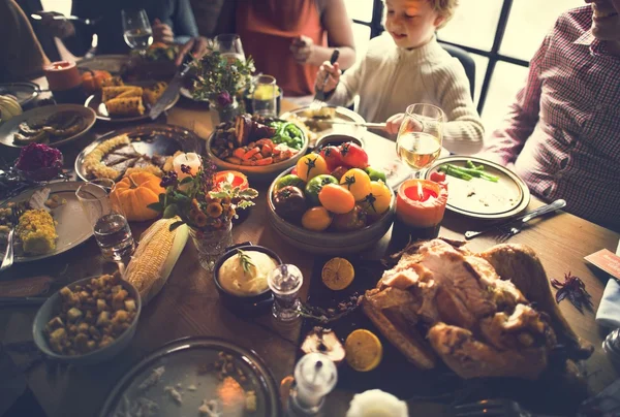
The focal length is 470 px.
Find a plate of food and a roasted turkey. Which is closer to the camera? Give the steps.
Plate of food: pixel (134, 151), depth ≈ 116.9 cm
Roasted turkey: pixel (472, 311), depth ≈ 69.7 cm
Depths: 69.7 < 116.9
Closer: roasted turkey
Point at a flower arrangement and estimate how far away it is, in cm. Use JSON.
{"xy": [202, 199], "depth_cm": 78.7}
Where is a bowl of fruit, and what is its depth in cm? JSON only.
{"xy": [332, 201], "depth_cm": 83.4}
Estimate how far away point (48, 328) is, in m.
0.703
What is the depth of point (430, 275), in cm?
72.4
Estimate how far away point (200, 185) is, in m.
0.784
